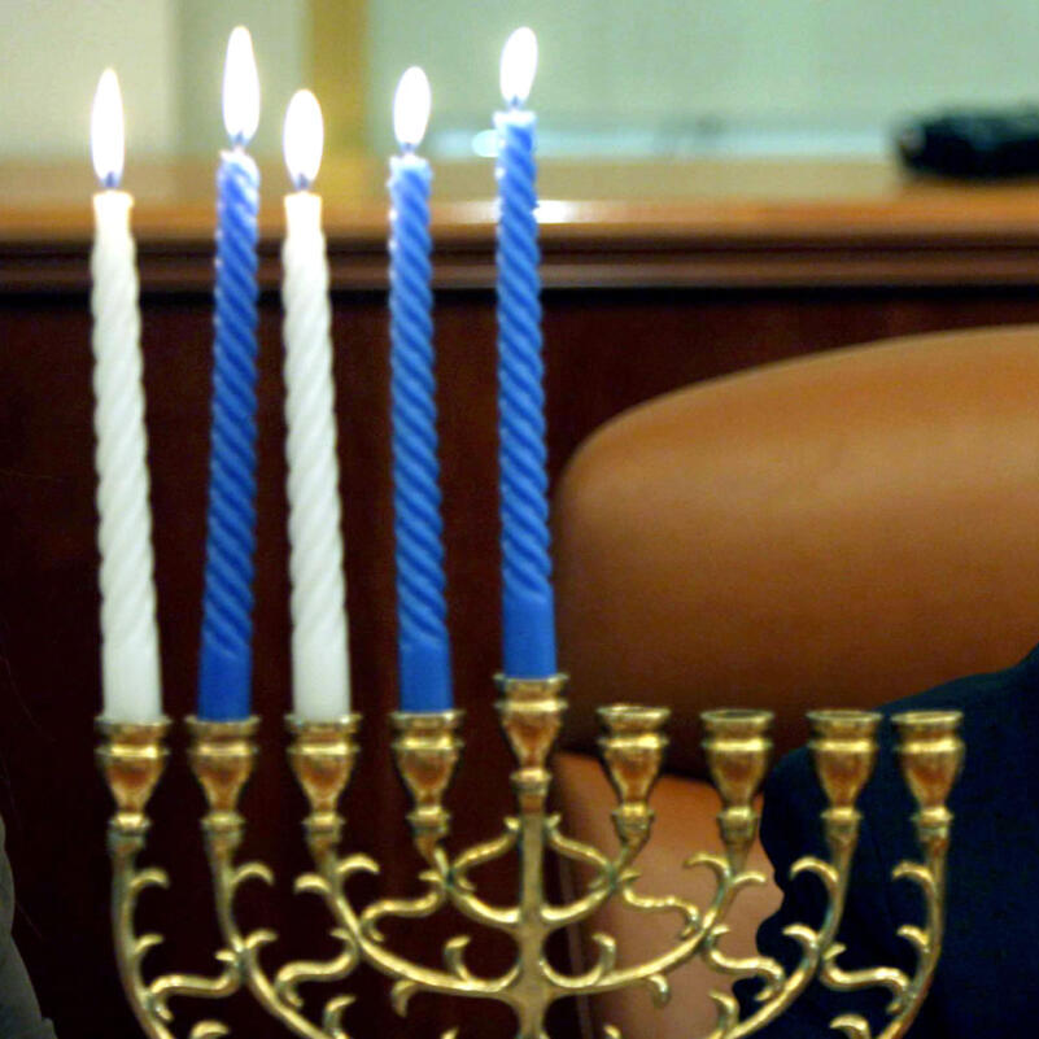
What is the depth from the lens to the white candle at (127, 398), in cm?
189.2
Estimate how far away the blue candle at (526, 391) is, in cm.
190.8
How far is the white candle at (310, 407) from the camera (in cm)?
189.4
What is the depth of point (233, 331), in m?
1.909
